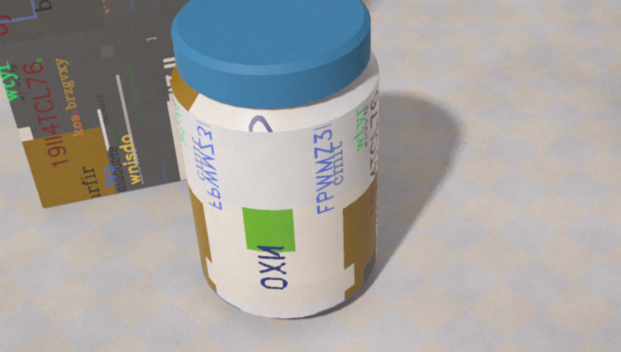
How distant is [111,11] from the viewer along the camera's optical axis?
315mm

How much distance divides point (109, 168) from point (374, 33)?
0.585 feet

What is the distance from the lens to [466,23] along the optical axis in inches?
18.52

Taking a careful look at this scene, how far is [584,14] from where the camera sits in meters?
0.473

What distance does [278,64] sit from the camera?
240 mm

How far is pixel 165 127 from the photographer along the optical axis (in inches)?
13.87

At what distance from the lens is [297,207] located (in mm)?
268

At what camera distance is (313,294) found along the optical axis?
295 mm

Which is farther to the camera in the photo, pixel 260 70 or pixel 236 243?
pixel 236 243

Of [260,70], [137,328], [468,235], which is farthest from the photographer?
[468,235]

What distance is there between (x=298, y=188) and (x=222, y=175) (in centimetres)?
2.4

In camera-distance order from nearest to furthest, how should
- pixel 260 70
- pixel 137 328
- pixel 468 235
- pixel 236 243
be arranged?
pixel 260 70
pixel 236 243
pixel 137 328
pixel 468 235

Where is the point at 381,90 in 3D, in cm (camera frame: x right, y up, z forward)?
(3.5, 4.2, 42.1)

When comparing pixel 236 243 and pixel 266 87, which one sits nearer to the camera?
pixel 266 87

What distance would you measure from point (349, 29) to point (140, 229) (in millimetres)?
141

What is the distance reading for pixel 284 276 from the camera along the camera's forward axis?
287mm

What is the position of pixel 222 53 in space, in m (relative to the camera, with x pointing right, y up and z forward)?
(-0.026, 0.035, 0.246)

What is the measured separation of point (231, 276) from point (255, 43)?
0.088 meters

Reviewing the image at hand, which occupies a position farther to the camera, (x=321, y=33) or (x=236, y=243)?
(x=236, y=243)

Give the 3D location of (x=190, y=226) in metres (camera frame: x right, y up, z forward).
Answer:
(-0.049, -0.021, 0.349)

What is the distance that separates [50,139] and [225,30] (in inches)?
4.70

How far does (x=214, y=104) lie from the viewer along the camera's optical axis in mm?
254

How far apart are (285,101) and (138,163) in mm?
133
